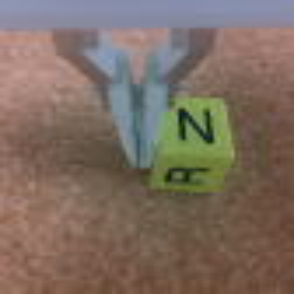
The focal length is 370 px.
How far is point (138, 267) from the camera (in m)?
0.167
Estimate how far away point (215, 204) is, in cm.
18.7
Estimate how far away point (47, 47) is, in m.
0.239
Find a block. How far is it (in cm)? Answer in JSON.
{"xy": [187, 148], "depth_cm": 17.6}
